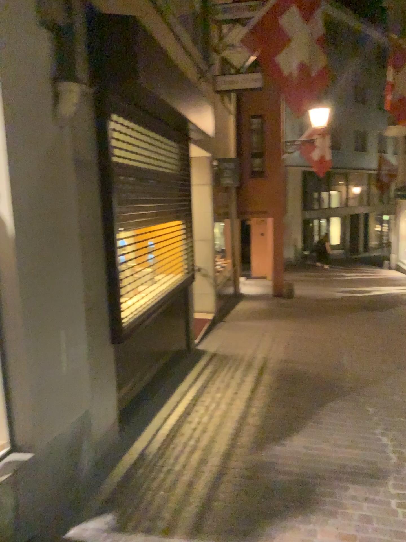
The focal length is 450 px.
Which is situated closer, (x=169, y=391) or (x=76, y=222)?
(x=76, y=222)

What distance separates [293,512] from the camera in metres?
2.66

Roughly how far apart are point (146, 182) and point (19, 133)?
194 cm

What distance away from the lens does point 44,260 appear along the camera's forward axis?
254 centimetres

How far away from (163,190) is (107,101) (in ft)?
4.79

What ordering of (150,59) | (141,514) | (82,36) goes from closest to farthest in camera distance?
1. (141,514)
2. (82,36)
3. (150,59)

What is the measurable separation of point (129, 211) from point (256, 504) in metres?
2.36

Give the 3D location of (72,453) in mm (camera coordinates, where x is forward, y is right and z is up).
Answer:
(2848, -821, -1184)

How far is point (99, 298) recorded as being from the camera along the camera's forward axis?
329 centimetres

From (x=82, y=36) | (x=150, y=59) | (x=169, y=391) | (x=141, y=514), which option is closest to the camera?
(x=141, y=514)

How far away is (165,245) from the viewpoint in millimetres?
4770

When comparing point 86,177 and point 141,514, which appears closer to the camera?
point 141,514

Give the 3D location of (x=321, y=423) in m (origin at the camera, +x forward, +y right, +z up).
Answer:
(3.92, 1.03, -1.37)

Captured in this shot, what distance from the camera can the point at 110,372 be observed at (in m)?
3.47

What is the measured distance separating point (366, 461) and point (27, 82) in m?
3.31

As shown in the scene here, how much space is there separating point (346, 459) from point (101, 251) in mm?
2345

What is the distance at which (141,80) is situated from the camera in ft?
11.7

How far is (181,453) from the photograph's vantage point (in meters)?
3.36

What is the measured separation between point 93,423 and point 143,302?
4.26 ft

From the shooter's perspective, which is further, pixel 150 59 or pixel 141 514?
pixel 150 59

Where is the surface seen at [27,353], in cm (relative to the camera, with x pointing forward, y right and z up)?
(241, -93, -47)

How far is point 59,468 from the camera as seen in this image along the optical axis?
8.85 feet

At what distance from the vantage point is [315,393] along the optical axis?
461 centimetres
